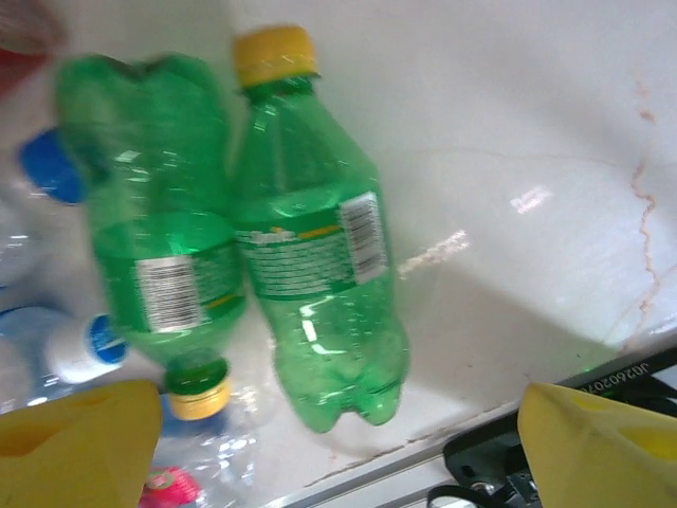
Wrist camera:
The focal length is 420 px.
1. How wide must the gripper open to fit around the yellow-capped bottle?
56 millimetres
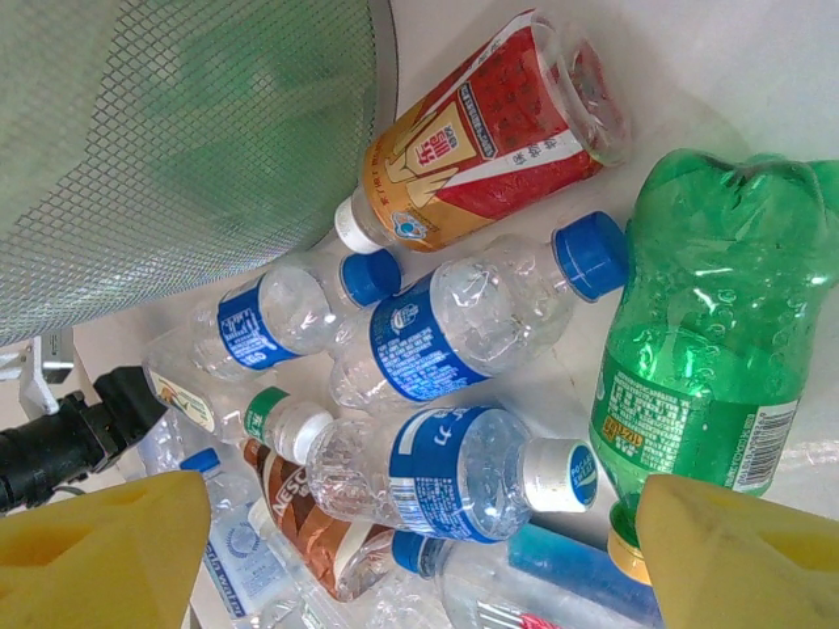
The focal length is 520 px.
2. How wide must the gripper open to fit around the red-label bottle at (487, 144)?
54 millimetres
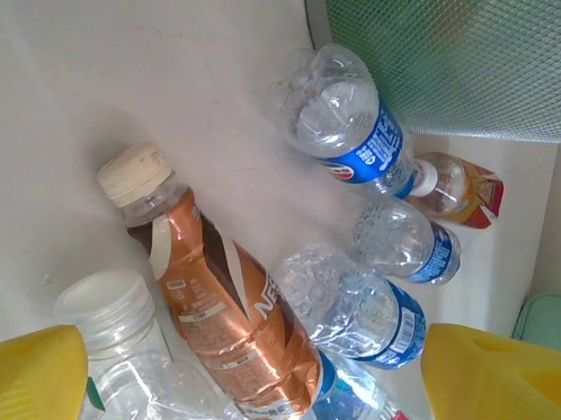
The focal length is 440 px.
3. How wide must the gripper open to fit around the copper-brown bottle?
49 millimetres
